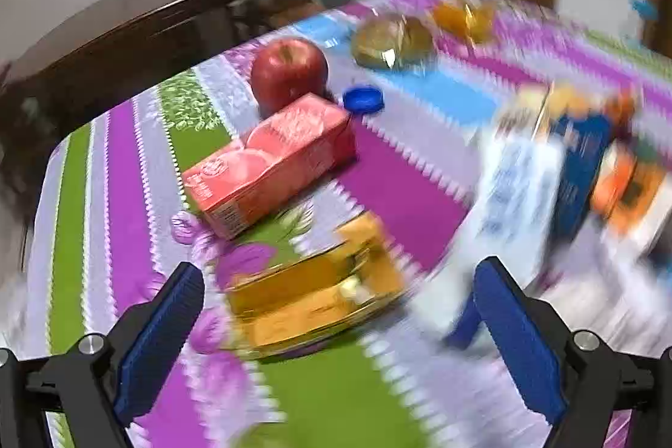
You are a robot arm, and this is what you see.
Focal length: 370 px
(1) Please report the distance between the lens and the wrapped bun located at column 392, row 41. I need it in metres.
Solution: 0.401
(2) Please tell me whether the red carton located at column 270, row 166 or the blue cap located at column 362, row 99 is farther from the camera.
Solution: blue cap
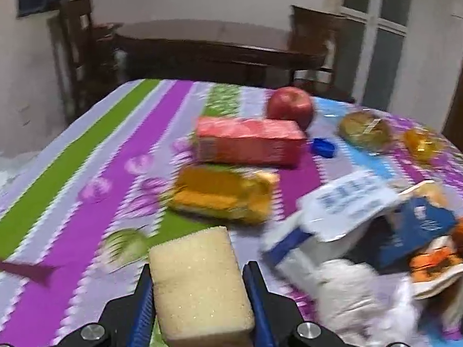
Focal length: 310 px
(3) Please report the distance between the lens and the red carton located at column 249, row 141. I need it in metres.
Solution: 0.356
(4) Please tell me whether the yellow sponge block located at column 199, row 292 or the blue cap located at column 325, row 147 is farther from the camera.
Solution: blue cap
